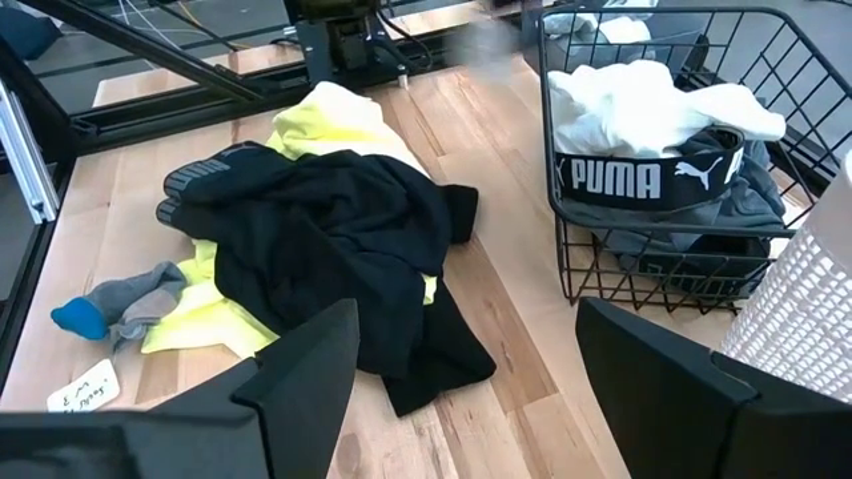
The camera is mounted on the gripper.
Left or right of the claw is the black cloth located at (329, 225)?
left
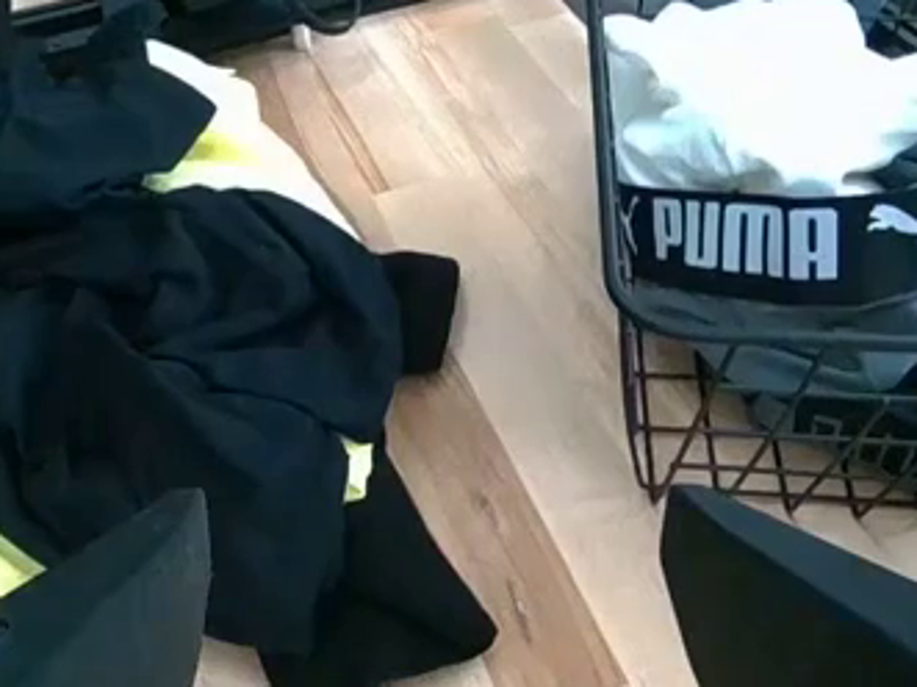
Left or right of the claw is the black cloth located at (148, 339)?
left
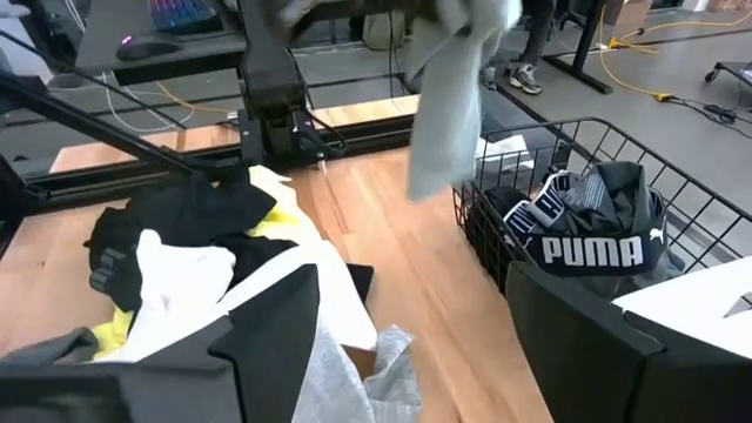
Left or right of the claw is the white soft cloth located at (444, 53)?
right
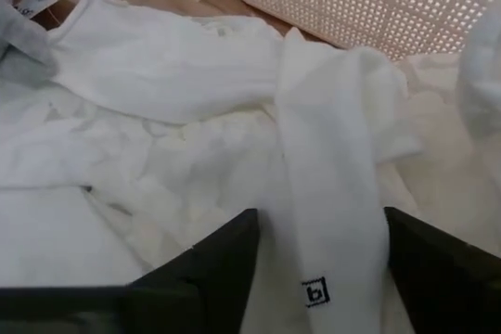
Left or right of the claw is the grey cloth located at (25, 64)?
left
